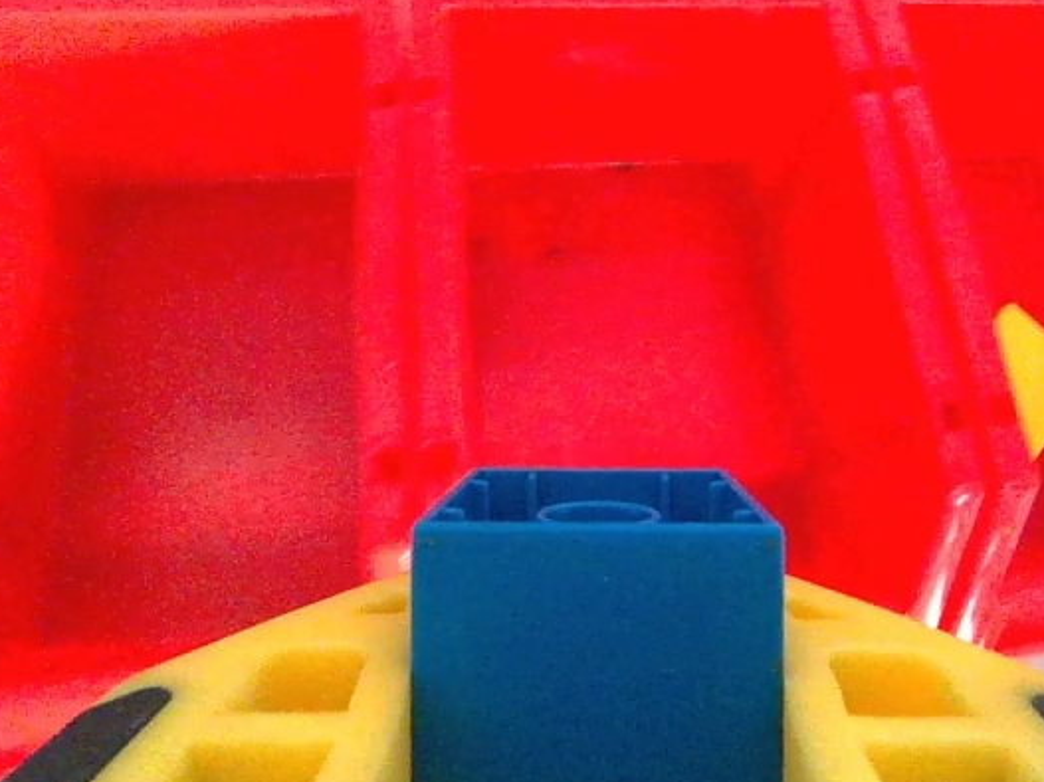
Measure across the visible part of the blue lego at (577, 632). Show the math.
Actual size ≈ 3.0 cm
Edges: (413, 632), (781, 632)
Apparent size = 781 - 413 = 368 px
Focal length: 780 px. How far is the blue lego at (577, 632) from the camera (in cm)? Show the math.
Distance from the camera = focal length * actual size / apparent size = 780 * 3.0 / 368 = 6.4 cm
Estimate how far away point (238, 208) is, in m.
0.253
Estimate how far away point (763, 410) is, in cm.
24.7
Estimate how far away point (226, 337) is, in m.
0.239
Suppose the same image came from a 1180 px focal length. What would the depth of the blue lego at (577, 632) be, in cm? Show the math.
Distance from the camera = focal length * actual size / apparent size = 1180 * 3.0 / 368 = 9.6 cm
